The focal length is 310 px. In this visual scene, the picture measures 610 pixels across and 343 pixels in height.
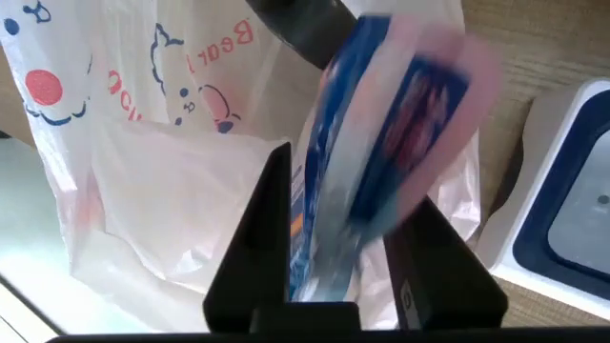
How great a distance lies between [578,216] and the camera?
0.14 m

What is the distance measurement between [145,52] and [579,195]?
0.24 meters

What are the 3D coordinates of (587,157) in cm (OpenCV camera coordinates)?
(11.9, -0.5, 13.1)

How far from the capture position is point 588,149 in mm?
131

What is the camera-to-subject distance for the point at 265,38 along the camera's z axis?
0.821 feet

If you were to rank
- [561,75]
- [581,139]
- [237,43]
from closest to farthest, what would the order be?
[581,139]
[561,75]
[237,43]

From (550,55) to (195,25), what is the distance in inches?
8.95

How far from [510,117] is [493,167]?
33mm

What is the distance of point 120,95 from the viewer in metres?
0.19

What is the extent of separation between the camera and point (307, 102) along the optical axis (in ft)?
0.82

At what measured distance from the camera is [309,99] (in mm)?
248

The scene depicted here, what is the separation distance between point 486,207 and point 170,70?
0.757ft

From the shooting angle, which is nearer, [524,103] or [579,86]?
[579,86]

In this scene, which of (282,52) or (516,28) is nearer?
(516,28)

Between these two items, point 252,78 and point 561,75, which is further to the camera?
point 252,78

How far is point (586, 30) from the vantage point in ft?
0.59

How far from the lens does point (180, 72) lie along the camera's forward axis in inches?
8.57

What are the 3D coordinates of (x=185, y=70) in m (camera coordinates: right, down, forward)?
(-0.084, -0.070, 0.218)

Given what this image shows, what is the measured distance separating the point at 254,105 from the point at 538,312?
0.24m

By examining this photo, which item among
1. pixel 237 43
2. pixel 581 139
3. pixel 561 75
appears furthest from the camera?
pixel 237 43

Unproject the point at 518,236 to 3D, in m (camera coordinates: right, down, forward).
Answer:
(0.101, 0.032, 0.146)

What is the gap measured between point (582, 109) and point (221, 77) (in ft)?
0.70

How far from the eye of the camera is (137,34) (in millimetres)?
191
